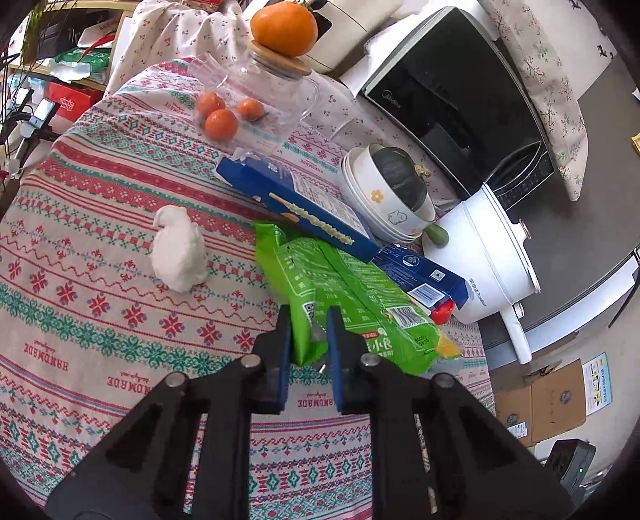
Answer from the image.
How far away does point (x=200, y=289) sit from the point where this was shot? 173 millimeters, roughly.
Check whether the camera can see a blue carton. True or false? true
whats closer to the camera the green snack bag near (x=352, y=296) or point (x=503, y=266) The green snack bag near (x=352, y=296) is closest.
